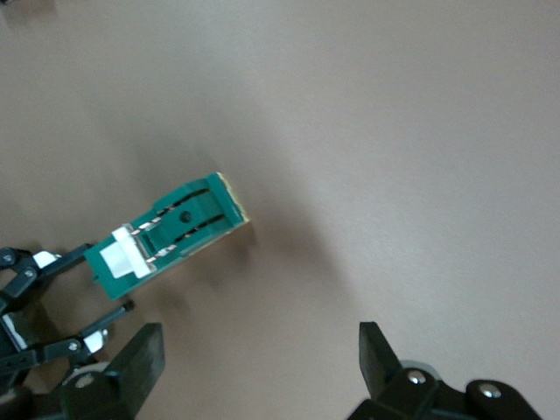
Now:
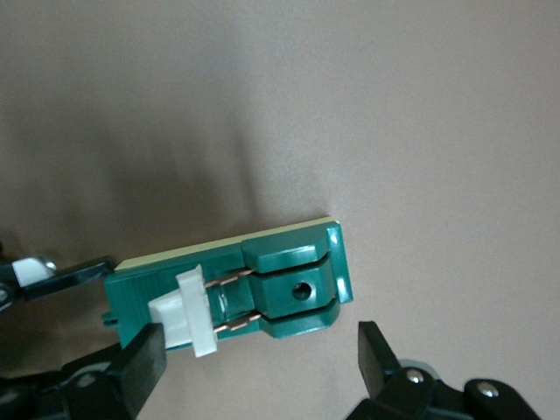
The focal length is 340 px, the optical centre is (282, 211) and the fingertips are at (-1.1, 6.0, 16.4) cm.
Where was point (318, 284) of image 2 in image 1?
[194, 208]
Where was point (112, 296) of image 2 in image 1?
[91, 260]
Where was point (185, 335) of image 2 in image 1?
[127, 267]
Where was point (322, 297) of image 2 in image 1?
[200, 216]
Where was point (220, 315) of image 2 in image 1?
[152, 252]
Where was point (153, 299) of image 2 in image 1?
[101, 250]
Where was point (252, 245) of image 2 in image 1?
[159, 201]
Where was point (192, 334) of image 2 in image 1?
[132, 265]
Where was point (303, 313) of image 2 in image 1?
[192, 230]
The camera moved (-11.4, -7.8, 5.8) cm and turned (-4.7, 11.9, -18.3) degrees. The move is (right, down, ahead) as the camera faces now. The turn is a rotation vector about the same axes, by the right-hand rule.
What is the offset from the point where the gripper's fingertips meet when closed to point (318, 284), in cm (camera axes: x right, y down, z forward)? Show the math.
Same point in image 1: (194, 208)
Lens distortion: small
Corrected for the turn = (194, 208) rotated by (4.7, -11.9, 18.3) degrees = (124, 137)
Parallax in x = 124 − 318 = -194 px
Pixels from centre = 124 − 282 = -158 px
Depth = (focal length × move right − pixels from centre × move ahead) / parallax = (340 × (-11.4) − (-158) × 5.8) / (-194) = (-3876 − (-916.4)) / (-194) = -2959.6 / (-194) = 15.3 cm
Right of the camera = (x − centre x) × depth / focal length = (318 − 282) × 15.3 / 340 = 1.6 cm
Down from the camera = (y − centre y) × depth / focal length = (284 − 211) × 15.3 / 340 = 3.3 cm
Offset = (right, down, depth) − fingertips = (1.6, 3.3, 15.3) − (-1.1, 6.0, 16.4) = (2.7, -2.7, -1.1) cm
Is that point where the fingertips would close? no
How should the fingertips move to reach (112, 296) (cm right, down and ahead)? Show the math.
Same point in image 1: (91, 260)
Lens distortion: small
Corrected for the turn = (91, 260) rotated by (4.7, -11.9, 18.3) degrees = (-17, 153)
Parallax in y = 153 − 296 = -143 px
Pixels from centre = 153 − 211 = -58 px
Depth = (focal length × move down − pixels from centre × move ahead) / parallax = (340 × (-7.8) − (-58) × 5.8) / (-143) = (-2652 − (-336.4)) / (-143) = -2315.6 / (-143) = 16.2 cm
Right of the camera = (x − centre x) × depth / focal length = (112 − 282) × 16.2 / 340 = -8.1 cm
Down from the camera = (y − centre y) × depth / focal length = (296 − 211) × 16.2 / 340 = 4.0 cm
Offset = (right, down, depth) − fingertips = (-8.1, 4.0, 16.2) − (-1.1, 6.0, 16.4) = (-7.0, -2.0, -0.2) cm
Is that point where the fingertips would close? no
